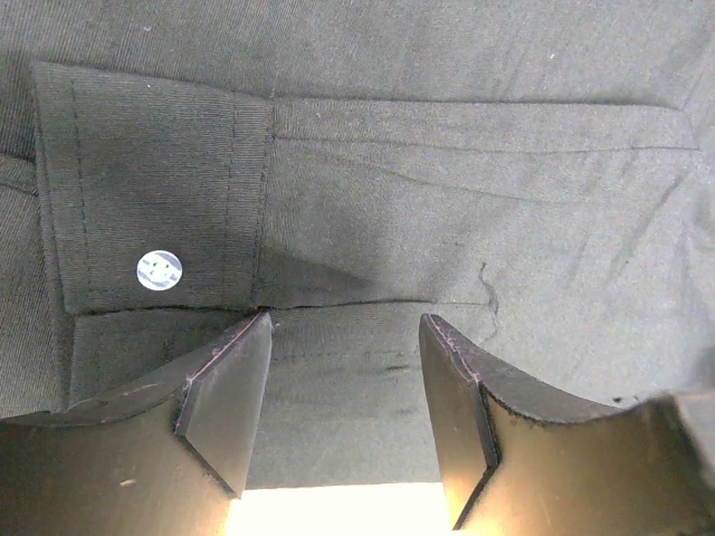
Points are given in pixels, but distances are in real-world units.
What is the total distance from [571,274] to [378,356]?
0.103 metres

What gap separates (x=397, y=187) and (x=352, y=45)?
0.159 ft

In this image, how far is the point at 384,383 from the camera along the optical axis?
0.614 ft

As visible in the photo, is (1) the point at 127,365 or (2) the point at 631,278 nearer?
(1) the point at 127,365

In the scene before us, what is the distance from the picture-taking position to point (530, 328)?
0.692 feet

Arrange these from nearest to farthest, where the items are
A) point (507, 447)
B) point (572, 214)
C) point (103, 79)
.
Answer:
point (507, 447) → point (103, 79) → point (572, 214)

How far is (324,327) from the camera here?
6.53 inches

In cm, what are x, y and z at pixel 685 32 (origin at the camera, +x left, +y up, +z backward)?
(-13.7, 10.2, -18.3)

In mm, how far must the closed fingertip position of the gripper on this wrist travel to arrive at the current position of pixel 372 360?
38

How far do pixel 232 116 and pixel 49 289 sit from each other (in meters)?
0.072

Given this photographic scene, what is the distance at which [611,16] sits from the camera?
168 millimetres

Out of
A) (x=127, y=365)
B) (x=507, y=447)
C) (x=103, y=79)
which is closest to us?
(x=507, y=447)

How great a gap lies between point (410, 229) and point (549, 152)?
2.71 inches

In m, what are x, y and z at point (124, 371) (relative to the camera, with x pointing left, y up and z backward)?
(0.073, -0.030, -0.134)

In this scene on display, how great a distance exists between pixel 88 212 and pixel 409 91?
4.21 inches

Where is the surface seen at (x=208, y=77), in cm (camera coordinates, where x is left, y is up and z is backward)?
(4.3, 5.5, -12.2)

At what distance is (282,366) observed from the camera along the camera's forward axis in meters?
0.164

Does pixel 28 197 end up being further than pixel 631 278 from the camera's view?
No

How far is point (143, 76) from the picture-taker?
116 millimetres

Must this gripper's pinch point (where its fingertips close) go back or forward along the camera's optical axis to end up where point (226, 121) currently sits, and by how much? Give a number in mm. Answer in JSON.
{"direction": "back", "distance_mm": 23}

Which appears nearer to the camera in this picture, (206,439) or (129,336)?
(206,439)

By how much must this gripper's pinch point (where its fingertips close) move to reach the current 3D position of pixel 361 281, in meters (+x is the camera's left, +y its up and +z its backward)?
(-0.006, 0.013, -0.016)

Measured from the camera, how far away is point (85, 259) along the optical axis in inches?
4.86

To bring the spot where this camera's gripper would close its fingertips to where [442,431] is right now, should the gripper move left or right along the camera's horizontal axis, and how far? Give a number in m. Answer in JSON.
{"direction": "right", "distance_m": 0.027}

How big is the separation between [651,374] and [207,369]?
0.848ft

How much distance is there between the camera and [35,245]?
0.117m

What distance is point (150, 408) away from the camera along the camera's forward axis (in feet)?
0.232
